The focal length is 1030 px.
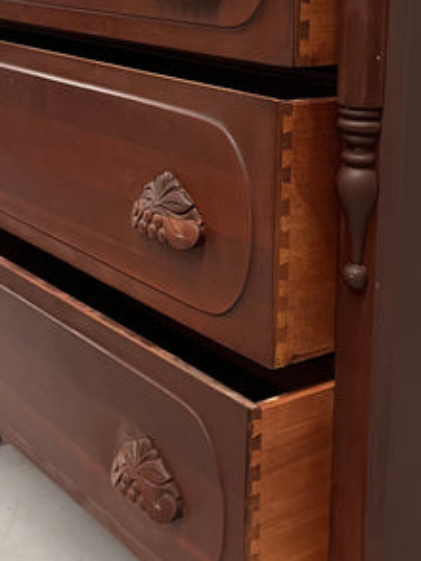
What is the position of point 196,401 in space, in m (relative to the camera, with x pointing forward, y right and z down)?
(0.86, -0.01, 0.10)

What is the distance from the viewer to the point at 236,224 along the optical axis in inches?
31.4

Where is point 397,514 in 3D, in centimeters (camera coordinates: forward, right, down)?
(86, 15, 19)

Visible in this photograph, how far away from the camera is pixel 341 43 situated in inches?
28.6

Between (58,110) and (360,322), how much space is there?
0.42 metres

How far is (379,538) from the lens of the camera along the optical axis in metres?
0.85

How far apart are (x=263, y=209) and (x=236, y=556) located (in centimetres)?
28

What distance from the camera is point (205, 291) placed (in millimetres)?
853

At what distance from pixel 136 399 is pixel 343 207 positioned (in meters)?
0.30

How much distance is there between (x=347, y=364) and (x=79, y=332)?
1.08 feet

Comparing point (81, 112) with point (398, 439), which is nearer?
point (398, 439)

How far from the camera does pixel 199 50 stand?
2.71 ft

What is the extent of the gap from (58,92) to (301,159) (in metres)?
0.37

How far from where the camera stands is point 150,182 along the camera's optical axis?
90 centimetres

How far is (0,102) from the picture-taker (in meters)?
1.16

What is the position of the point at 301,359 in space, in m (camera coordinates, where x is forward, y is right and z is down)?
(0.81, 0.07, 0.06)

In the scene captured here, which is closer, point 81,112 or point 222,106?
point 222,106

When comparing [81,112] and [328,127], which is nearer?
[328,127]

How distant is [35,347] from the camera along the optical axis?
1127mm

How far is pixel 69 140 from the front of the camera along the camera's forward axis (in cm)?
103

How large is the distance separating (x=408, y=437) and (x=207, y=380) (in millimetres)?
173
